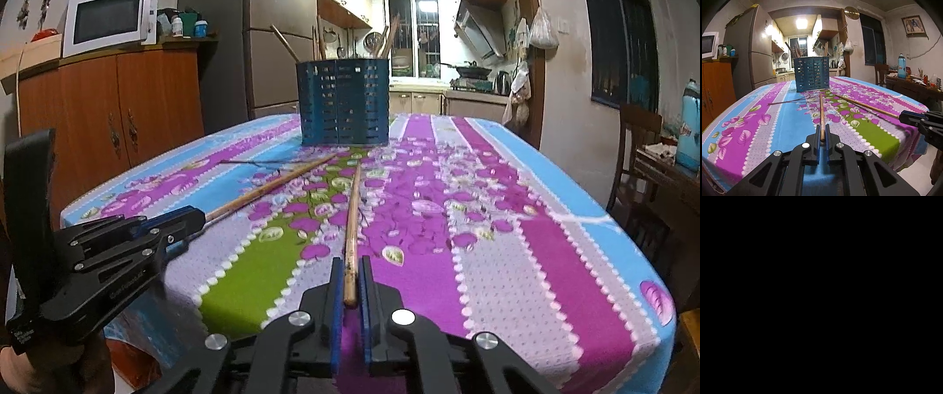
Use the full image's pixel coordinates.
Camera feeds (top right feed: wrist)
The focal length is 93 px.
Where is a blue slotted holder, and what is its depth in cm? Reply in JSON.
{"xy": [812, 74], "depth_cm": 34.7}
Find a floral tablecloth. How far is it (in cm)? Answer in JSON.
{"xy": [747, 120], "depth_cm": 16.8}
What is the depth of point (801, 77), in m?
0.34
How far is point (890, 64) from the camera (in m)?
1.62
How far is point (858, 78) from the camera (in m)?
1.63
